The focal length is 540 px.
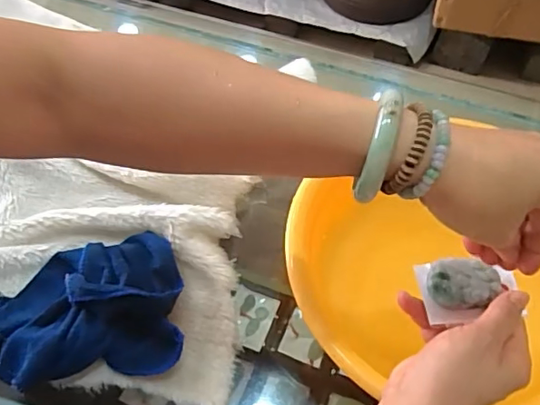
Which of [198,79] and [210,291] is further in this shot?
[210,291]

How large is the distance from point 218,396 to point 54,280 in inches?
7.70

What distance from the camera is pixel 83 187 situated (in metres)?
0.589

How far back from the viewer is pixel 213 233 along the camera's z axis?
54.8cm

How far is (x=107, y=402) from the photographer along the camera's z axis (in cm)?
56.7

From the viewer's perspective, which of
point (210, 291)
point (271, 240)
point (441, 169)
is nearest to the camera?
point (441, 169)

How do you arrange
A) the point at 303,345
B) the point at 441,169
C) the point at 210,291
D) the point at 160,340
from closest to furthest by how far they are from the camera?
the point at 441,169, the point at 160,340, the point at 210,291, the point at 303,345

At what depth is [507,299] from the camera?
1.306 ft

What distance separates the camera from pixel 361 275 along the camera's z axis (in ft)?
1.742

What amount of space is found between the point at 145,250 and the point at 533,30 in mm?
1594

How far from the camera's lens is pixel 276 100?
291mm

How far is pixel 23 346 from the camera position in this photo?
45.8 centimetres

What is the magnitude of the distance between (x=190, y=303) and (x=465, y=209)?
30.5cm

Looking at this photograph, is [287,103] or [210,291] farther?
[210,291]

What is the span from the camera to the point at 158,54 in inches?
11.73

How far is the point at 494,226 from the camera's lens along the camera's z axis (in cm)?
30.7

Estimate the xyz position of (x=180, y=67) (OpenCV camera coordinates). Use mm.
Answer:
(-50, -75, 295)

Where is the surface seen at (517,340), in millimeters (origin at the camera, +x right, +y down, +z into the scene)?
(170, 96, 389)

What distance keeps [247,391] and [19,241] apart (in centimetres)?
29.3

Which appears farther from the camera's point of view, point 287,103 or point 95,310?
point 95,310

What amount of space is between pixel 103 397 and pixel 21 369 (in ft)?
0.469

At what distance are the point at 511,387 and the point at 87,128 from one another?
317mm

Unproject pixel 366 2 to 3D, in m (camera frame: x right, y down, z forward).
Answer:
(0.321, -0.673, 1.847)
